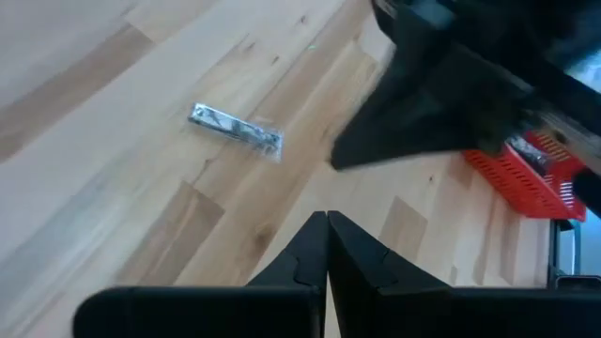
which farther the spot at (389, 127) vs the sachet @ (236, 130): the sachet @ (236, 130)
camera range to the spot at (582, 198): 12.3 centimeters
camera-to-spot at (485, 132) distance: 13.4 centimeters
